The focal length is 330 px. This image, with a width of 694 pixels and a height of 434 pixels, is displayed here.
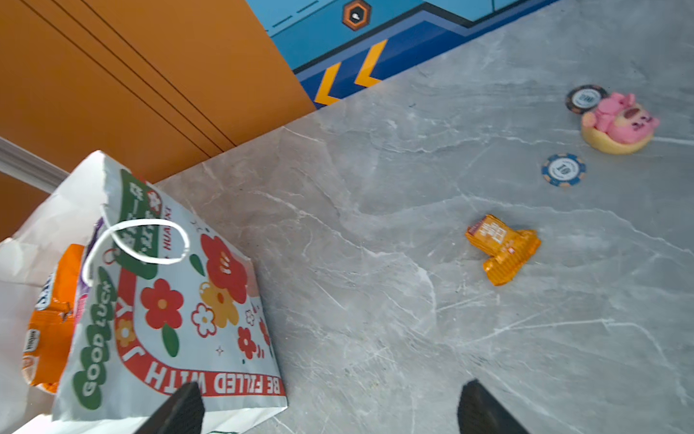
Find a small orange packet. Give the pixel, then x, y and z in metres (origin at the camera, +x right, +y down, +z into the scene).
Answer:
(504, 247), at (0.162, 0.030, 0.349)

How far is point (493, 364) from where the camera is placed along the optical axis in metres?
0.336

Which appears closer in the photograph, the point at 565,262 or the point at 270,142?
the point at 565,262

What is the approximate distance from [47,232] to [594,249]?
1.740 ft

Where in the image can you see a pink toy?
(619,124)

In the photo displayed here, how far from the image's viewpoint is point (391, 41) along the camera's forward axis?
21.03 inches

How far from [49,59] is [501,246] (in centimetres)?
71.7

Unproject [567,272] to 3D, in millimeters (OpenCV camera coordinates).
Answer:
(222, 52, 343)

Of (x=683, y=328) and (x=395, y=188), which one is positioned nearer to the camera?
(x=683, y=328)

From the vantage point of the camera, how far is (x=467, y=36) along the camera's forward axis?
1.756 ft

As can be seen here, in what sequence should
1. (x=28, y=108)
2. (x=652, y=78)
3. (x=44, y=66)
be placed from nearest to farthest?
(x=652, y=78)
(x=44, y=66)
(x=28, y=108)

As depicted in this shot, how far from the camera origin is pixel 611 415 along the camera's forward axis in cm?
28.9

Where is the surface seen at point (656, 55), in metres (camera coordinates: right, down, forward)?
(0.357, -0.175, 0.397)

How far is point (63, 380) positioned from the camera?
0.187 metres

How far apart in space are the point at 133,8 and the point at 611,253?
66.3 centimetres

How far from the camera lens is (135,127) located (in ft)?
2.068

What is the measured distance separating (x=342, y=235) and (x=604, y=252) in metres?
0.293

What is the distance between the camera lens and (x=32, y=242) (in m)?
0.287

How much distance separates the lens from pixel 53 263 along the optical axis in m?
0.298
